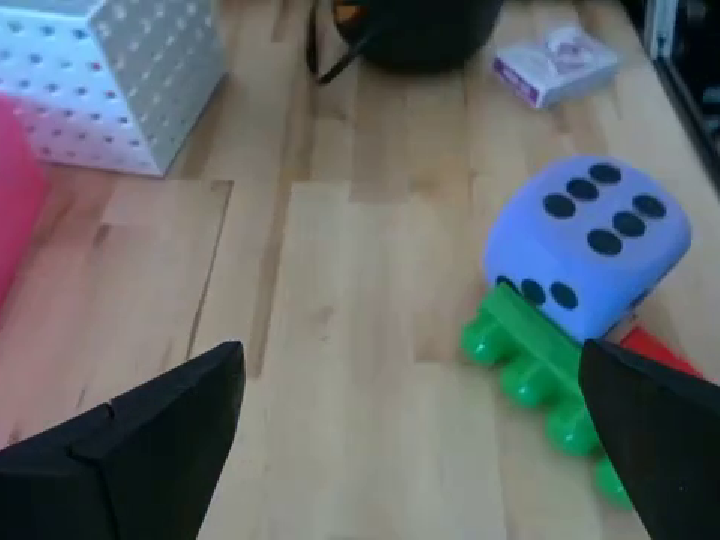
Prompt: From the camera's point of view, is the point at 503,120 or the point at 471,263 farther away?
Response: The point at 503,120.

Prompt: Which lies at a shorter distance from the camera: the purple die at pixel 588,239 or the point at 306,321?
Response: The purple die at pixel 588,239.

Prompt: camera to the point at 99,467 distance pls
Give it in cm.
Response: 5.9 centimetres.

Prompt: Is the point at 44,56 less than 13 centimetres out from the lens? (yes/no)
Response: No.

